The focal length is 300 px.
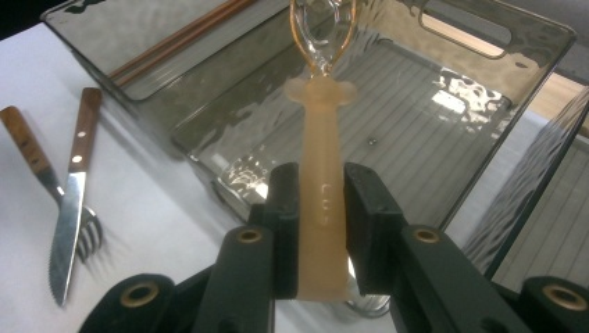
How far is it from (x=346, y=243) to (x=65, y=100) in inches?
13.49

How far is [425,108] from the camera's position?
28.4 cm

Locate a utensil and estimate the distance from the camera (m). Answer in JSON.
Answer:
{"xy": [320, 139], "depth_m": 0.089}

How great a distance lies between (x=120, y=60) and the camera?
0.317 metres

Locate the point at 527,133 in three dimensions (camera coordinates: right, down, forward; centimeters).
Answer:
(21.0, -2.9, 27.0)

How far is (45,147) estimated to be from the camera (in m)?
0.274

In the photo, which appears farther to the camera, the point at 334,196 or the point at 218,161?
the point at 218,161

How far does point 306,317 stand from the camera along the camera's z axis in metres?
0.200

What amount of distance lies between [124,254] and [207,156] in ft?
0.317

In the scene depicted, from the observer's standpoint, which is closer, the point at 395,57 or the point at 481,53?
the point at 481,53

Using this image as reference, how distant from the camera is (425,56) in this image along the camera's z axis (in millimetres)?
317

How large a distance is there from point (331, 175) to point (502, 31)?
0.264 metres

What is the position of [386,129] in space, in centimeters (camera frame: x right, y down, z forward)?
(8.4, -3.3, 27.3)

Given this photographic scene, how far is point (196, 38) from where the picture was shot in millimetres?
345

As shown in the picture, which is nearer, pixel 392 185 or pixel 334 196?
pixel 334 196

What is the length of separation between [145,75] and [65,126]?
8.9cm

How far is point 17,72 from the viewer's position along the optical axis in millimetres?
325

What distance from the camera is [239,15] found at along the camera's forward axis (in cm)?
36.5
